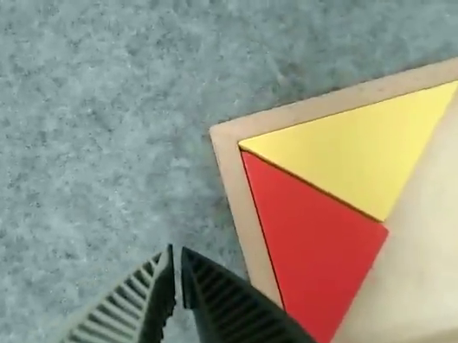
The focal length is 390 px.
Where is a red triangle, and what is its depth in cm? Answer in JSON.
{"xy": [324, 245], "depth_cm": 16.0}
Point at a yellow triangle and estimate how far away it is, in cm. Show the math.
Position in the image: (358, 155)
Edge pixels: (348, 111), (378, 219)
Size in pixels = √((378 − 348)² + (219 − 111)²) = 112 px
Actual size ≈ 4.8 cm
Depth = focal length × actual size ÷ size in pixels = 390 × 4.8 ÷ 112 = 16.7 cm
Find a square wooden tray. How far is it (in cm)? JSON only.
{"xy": [418, 323], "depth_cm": 16.0}
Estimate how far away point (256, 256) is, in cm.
16.4
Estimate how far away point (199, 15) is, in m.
0.182
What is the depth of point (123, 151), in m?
0.175
